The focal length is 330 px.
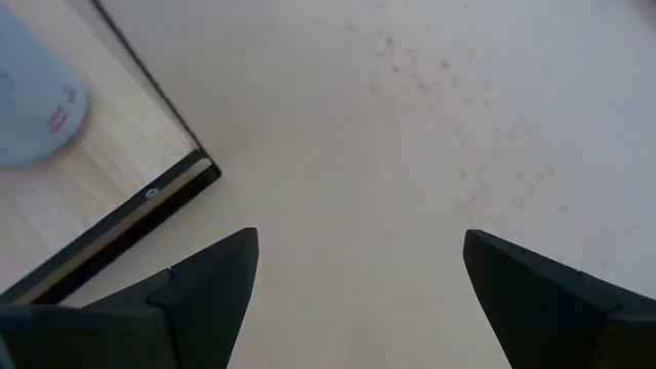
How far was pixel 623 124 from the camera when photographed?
0.245 meters

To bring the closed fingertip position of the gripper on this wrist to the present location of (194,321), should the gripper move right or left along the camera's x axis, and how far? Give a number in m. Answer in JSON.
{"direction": "left", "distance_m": 0.038}

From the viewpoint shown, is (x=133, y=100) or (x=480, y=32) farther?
(x=480, y=32)

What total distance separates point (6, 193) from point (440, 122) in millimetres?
254

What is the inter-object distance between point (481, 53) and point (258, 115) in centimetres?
18.0

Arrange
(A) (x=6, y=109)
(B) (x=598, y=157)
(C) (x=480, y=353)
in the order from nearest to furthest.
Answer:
(A) (x=6, y=109), (C) (x=480, y=353), (B) (x=598, y=157)

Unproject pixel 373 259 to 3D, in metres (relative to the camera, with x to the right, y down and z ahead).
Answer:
(0.025, 0.043, 0.197)

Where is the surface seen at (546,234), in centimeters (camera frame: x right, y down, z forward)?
(13.7, 3.1, 21.0)

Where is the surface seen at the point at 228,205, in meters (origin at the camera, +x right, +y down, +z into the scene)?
(-0.062, 0.012, 0.202)

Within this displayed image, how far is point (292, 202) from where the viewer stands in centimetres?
20.6

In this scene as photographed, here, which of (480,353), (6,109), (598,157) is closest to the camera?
(6,109)

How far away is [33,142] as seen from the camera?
155 millimetres

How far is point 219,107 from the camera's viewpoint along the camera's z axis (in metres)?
0.228

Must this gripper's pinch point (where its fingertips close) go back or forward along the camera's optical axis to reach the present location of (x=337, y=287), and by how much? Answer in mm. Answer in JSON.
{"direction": "forward", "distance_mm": 80}

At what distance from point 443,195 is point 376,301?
0.080m

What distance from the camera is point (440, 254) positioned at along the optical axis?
0.657 ft

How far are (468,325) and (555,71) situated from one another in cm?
20.9

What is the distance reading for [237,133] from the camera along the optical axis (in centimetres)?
22.1

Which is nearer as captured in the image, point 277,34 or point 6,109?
point 6,109

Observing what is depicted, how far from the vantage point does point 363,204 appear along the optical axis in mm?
210

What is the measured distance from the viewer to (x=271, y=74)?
0.242 m

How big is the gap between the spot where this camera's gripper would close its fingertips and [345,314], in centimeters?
9.1

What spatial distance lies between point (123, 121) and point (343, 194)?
134 mm

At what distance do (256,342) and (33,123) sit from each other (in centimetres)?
15.0

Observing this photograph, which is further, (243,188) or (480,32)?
(480,32)

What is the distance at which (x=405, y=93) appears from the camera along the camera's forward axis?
9.59 inches

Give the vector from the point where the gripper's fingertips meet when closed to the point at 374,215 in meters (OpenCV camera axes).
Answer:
(0.016, 0.000, 0.098)
